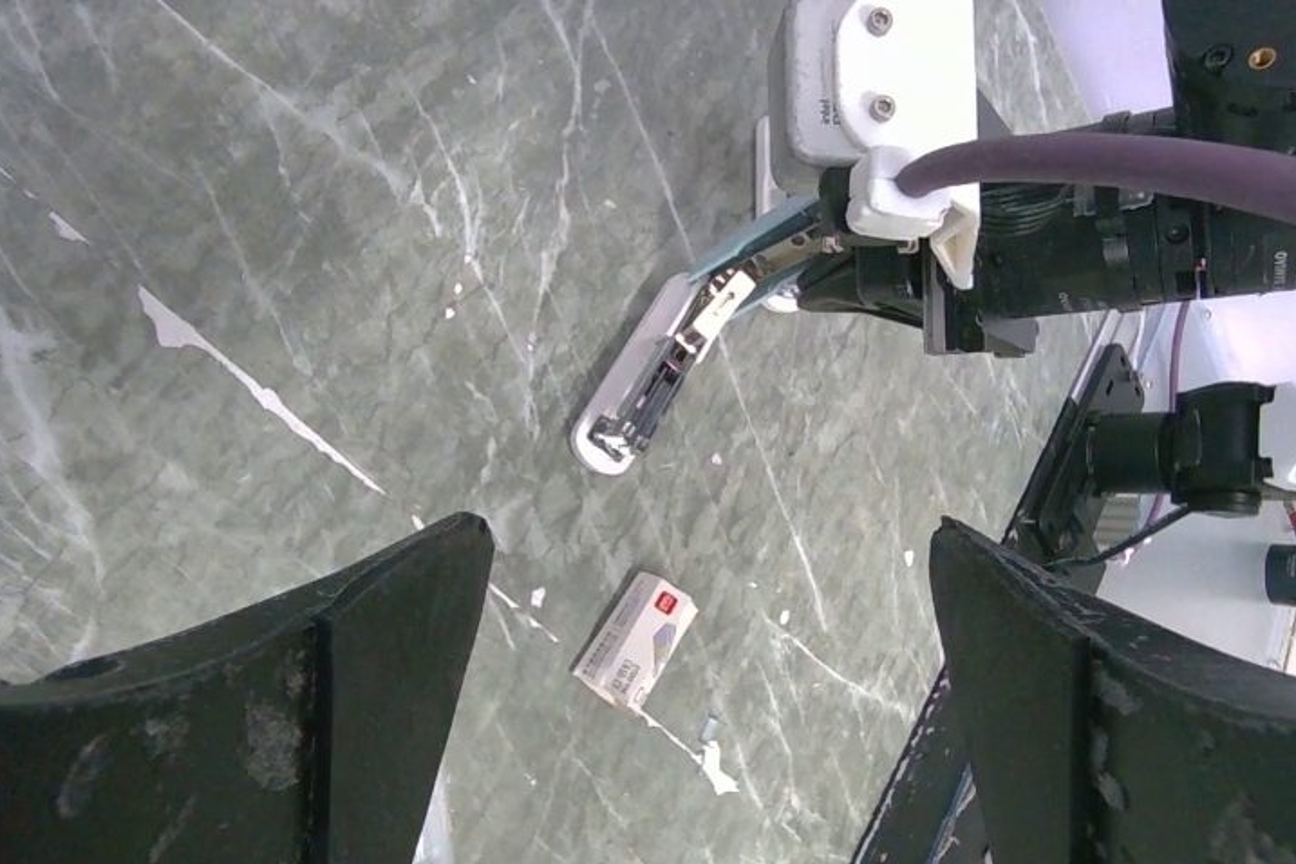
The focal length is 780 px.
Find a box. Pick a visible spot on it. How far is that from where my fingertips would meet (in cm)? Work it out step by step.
Where the fingertips would meet: at (705, 530), depth ≈ 14.9 cm
Box: at (619, 667), depth ≈ 33.1 cm
Ahead = object depth − fingertip depth = 33.1 − 14.9 = 18.2 cm
Right of the fingertips ≈ -4.4 cm
Down from the fingertips ≈ 8.0 cm
Total distance = √(ahead² + right² + down²) = √(18.2² + (-4.4)² + 8.0²) = 20.4 cm
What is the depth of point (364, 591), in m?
0.102
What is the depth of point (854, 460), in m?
0.454
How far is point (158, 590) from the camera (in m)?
0.247
